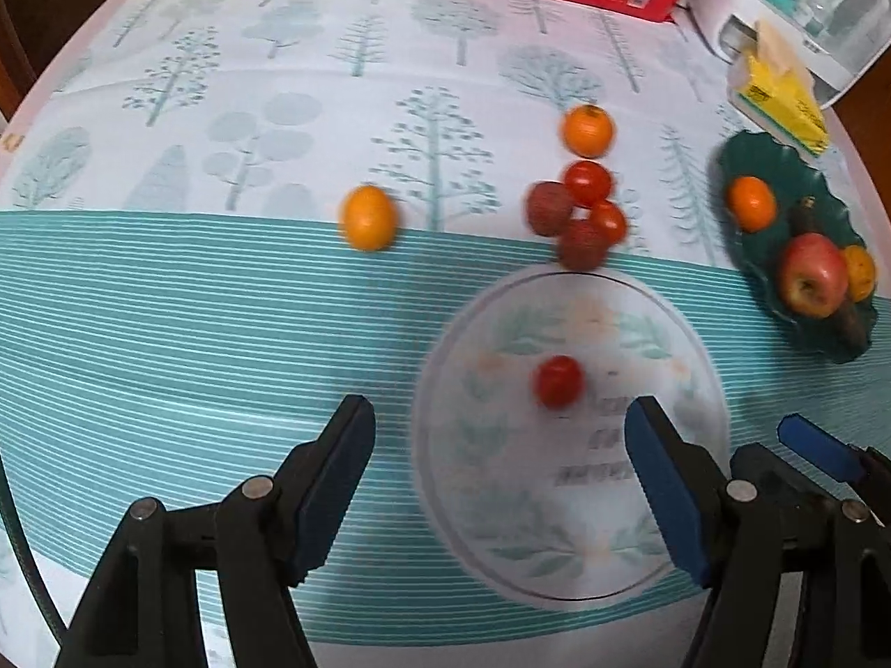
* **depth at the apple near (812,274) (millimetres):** 255
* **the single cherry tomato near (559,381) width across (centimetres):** 2.8
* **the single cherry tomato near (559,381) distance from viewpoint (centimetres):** 21.1
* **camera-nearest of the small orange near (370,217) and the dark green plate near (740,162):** small orange
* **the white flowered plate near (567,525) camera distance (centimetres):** 20.0
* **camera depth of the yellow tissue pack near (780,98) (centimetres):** 36.8
